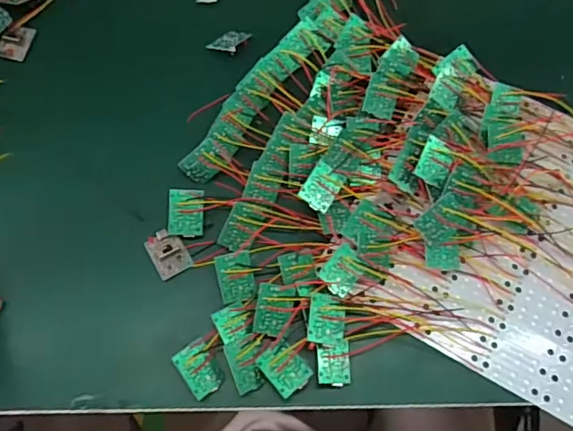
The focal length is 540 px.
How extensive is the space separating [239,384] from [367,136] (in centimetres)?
21.5

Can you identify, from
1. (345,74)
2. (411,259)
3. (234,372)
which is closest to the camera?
(234,372)

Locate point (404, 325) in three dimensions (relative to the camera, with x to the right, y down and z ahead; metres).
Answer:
(0.086, 0.081, 0.396)

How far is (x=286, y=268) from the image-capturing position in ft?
1.300

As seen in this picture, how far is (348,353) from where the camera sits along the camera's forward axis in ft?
1.261

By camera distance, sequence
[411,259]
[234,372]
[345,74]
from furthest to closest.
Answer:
[345,74]
[411,259]
[234,372]

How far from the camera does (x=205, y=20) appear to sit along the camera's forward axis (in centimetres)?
50.6

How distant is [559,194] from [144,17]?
1.316 ft

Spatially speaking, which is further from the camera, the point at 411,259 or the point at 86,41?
the point at 86,41

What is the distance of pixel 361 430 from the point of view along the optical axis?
550 millimetres

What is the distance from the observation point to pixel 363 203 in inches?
16.67

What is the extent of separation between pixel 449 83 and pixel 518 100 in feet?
0.212

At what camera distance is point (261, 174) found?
16.84 inches

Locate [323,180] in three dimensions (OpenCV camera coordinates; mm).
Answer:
(28, -27, 417)

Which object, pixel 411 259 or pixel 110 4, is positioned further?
pixel 110 4

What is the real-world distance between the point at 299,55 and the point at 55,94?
0.218 meters

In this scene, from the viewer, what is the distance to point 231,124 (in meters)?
0.445

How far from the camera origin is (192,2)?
512 millimetres

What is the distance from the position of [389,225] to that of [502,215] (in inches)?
3.51

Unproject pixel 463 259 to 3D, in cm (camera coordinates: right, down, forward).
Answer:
(13.6, 3.4, 41.6)

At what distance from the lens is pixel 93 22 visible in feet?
1.658

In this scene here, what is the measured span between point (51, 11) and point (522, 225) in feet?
1.498

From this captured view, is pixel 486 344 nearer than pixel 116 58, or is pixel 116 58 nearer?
pixel 486 344
